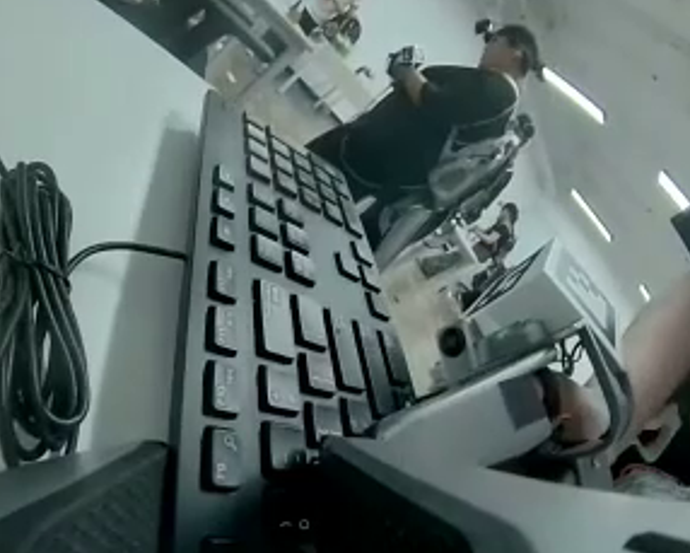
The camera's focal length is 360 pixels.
> Find the keyboard and give the pixel. Don't guess: give "n/a" if it isn't shown.
(283, 283)
> Estimate depth: the point at (117, 517). Report lengths in inches. Round it.
Depth: 2 in.
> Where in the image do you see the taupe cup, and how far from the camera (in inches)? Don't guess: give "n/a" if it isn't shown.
n/a
